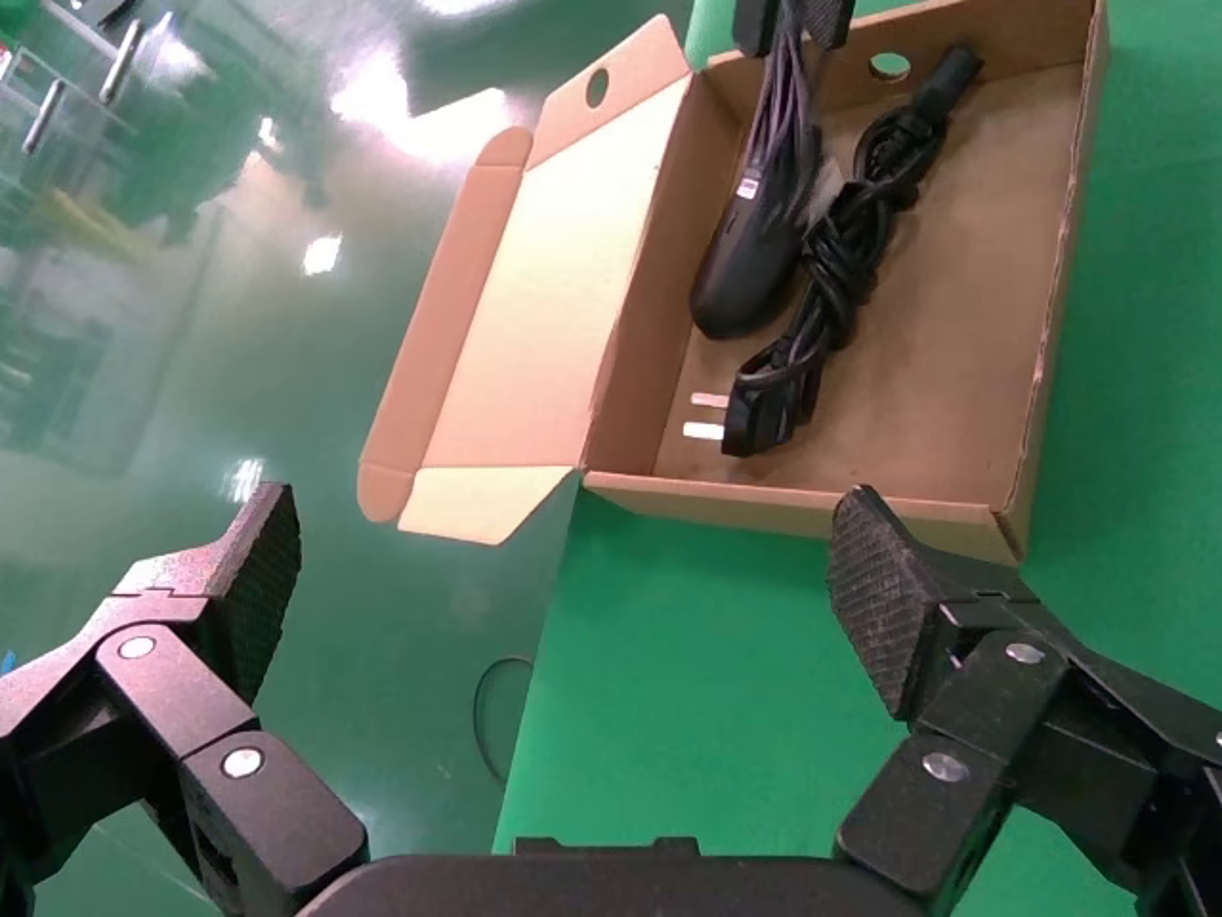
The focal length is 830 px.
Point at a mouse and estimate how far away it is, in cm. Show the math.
Position in the image: (747, 274)
Edge pixels: (730, 337), (803, 62)
Apparent size = sqrt((803 - 730)**2 + (337 - 62)**2) = 285 px
True size ~ 12.2 cm
Depth = focal length * true size / apparent size = 830 * 12.2 / 285 = 35.5 cm
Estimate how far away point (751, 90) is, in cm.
43.2
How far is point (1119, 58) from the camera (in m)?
0.352
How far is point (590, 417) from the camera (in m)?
0.401
